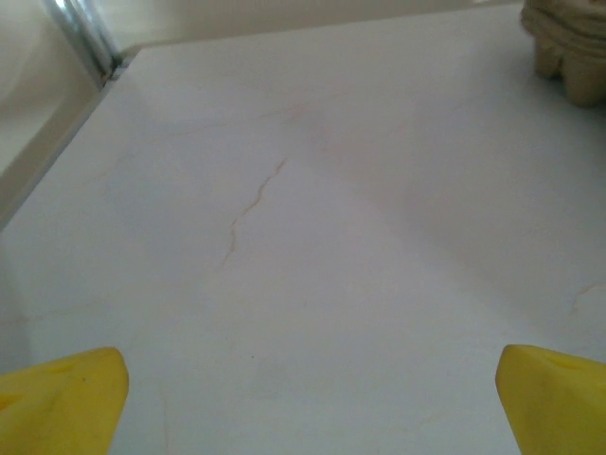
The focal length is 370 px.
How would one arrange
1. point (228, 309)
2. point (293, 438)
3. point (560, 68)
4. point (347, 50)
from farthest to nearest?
point (347, 50) > point (560, 68) > point (228, 309) > point (293, 438)

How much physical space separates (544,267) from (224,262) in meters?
0.17

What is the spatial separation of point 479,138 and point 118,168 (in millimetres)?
274

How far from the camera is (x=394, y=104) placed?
0.970 feet

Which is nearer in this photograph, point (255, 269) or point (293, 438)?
point (293, 438)

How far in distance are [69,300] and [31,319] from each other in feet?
0.07

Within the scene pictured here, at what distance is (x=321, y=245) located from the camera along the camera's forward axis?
218mm

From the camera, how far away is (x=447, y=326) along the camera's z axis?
17.6cm

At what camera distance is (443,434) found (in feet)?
0.49

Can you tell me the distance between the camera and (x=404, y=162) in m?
0.25

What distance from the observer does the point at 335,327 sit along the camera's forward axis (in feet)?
0.60

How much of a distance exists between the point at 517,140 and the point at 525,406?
21.5cm

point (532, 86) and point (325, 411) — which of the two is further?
point (532, 86)

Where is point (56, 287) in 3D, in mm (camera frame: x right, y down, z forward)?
(-153, 37, 228)

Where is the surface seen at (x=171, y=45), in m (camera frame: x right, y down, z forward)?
(-0.166, -0.230, 0.467)

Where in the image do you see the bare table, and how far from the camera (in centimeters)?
(284,190), 25.2 centimeters

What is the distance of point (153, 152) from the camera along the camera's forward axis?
0.31 m

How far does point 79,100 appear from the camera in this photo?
1.464ft
